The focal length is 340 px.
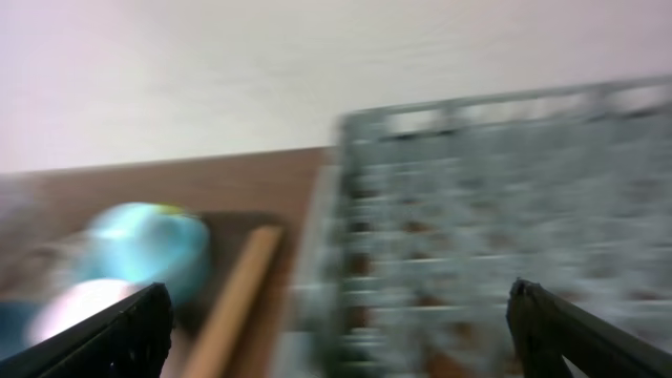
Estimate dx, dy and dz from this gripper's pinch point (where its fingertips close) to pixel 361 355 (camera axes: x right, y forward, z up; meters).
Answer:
(0.022, 0.165, -0.094)

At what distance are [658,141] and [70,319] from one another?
615 mm

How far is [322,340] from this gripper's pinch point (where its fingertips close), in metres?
0.152

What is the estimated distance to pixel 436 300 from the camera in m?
0.298

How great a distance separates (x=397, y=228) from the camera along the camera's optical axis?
384mm

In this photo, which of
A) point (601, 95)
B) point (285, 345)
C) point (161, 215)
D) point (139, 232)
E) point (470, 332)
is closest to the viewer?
point (285, 345)

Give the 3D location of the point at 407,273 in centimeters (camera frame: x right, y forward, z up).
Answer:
(7.1, 32.1, -8.1)

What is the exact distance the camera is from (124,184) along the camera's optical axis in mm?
624

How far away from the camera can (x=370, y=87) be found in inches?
22.08

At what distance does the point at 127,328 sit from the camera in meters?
0.076

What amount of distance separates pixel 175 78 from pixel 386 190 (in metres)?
0.426

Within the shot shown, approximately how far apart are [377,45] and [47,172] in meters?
0.754

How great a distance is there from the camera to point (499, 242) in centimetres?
33.9

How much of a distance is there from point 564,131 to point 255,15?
46.4cm

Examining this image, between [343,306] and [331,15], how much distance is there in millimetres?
423

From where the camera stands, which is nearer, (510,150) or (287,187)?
(510,150)

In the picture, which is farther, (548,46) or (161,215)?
(548,46)

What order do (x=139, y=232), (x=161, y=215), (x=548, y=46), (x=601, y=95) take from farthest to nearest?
(x=548, y=46) → (x=601, y=95) → (x=161, y=215) → (x=139, y=232)

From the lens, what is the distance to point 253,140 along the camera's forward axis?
637 mm

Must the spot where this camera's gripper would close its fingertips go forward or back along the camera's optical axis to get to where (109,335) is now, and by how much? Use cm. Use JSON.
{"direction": "back", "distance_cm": 2.4}

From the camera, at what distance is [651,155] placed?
0.400 meters

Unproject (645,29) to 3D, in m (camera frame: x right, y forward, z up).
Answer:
(0.434, 0.470, 0.219)

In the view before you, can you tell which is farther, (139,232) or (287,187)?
(287,187)

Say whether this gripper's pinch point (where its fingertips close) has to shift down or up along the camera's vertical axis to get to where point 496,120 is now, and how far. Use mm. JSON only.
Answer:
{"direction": "up", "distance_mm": 120}

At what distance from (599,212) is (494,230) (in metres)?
0.109

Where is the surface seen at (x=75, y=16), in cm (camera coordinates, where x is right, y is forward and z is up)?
(-43.2, 56.5, 28.8)

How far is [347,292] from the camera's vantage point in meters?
0.314
